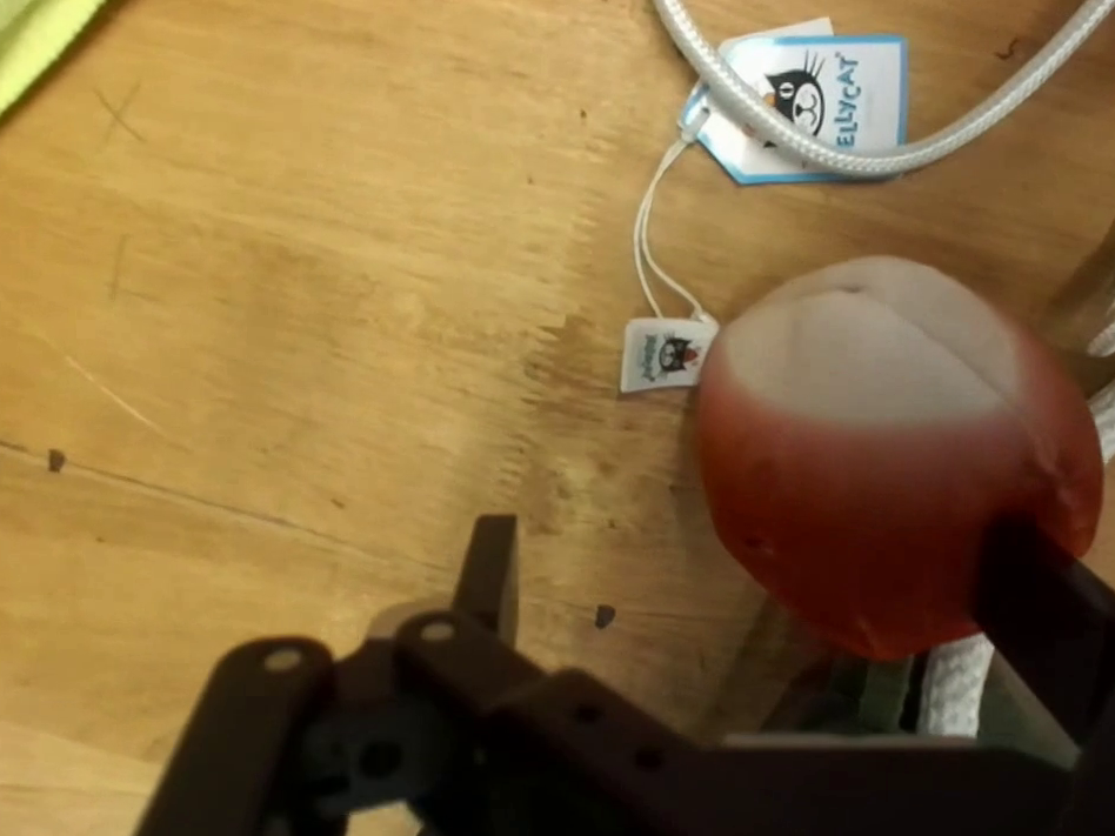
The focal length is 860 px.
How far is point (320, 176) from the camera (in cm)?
21.9
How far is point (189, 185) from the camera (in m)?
0.221
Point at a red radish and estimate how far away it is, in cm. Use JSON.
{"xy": [895, 415], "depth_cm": 15.2}
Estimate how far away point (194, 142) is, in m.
0.220
